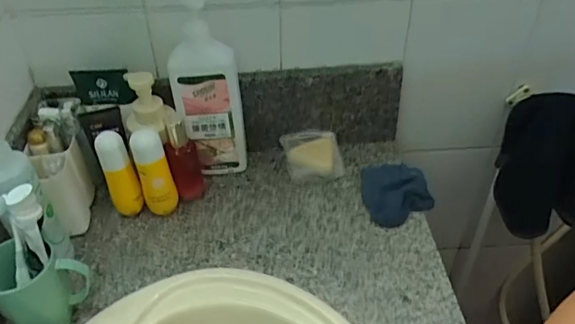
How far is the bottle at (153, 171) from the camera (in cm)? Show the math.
Endpoints: (139, 129), (167, 215)
Actual size ≈ 13.6 cm
Size in the image = √((167 - 139)² + (215 - 129)²) = 90 px
Focal length ≈ 490 px
Distance = focal length · actual size / size in the image = 490 · 13.6 / 90 = 74.0 cm
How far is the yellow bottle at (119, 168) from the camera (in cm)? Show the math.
Endpoints: (105, 130), (133, 216)
Actual size ≈ 13.6 cm
Size in the image = √((133 - 105)² + (216 - 130)²) = 90 px
Distance = focal length · actual size / size in the image = 490 · 13.6 / 90 = 74.0 cm
